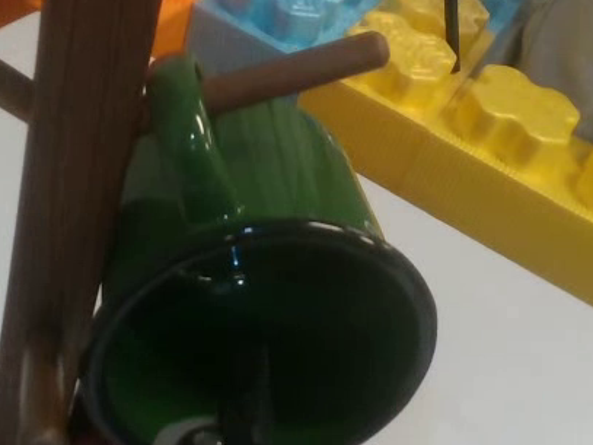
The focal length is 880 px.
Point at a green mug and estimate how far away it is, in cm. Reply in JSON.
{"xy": [249, 245], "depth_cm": 20.0}
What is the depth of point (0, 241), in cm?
51.9
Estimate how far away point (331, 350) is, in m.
0.25
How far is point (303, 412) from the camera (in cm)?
25.1
